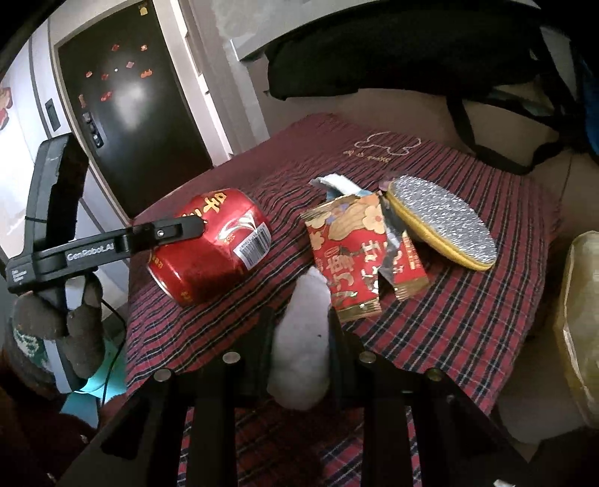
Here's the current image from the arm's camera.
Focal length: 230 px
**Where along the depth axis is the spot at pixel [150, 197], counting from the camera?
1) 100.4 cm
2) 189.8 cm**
2) 189.8 cm

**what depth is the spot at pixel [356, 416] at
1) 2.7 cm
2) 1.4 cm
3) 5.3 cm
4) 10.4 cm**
4) 10.4 cm

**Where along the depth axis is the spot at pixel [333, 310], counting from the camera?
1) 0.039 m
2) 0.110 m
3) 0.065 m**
2) 0.110 m

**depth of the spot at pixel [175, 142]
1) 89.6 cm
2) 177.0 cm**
2) 177.0 cm

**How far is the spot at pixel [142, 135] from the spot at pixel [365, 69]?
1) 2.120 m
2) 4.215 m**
1) 2.120 m

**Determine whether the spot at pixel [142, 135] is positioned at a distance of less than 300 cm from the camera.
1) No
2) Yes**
2) Yes

